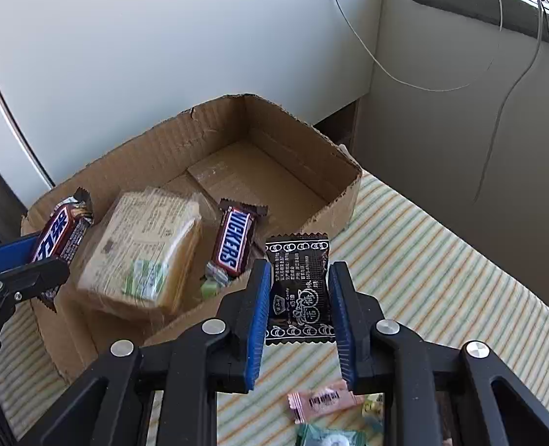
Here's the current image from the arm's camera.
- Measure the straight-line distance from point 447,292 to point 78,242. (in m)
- About 0.267 m, straight-line.
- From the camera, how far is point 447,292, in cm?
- The depth is 21.1 cm.
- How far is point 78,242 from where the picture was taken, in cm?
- Around 15.5 cm.
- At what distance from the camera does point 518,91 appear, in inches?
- Maybe 13.2 in.
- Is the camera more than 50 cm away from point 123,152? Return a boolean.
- False
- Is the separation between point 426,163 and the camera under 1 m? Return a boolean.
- True
